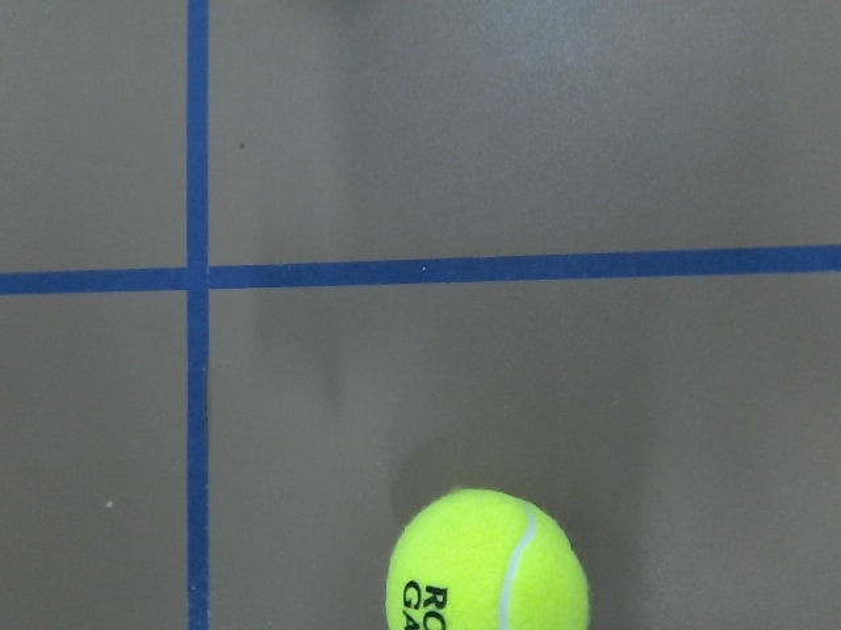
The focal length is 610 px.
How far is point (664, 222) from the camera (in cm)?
23.2
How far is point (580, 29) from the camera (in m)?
0.237
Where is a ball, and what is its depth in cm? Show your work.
Position in the image: (482, 561)
Endpoints: (390, 559), (577, 559)
Span in pixels = 577 − 390 = 187 px
Physical span ≈ 5.9 cm
Depth = focal length × physical span ÷ span in pixels = 610 × 5.9 ÷ 187 = 19.2 cm
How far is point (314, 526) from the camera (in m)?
0.248
